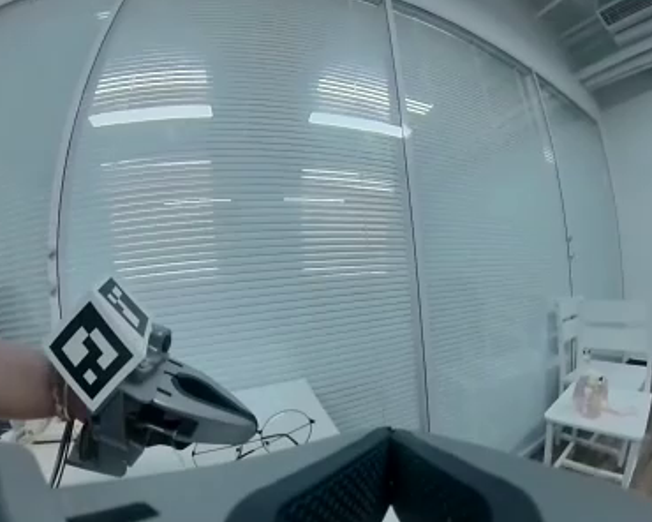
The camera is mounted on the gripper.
The scene depth at the spot at pixel (178, 325) is 68.5cm.
Given the spot at pixel (591, 284) and the spot at pixel (529, 394), the farther one from the lens is the spot at pixel (591, 284).
The spot at pixel (471, 187) lies at roughly 95.1cm from the camera.
The scene depth at the spot at pixel (332, 286) is 78.9cm.
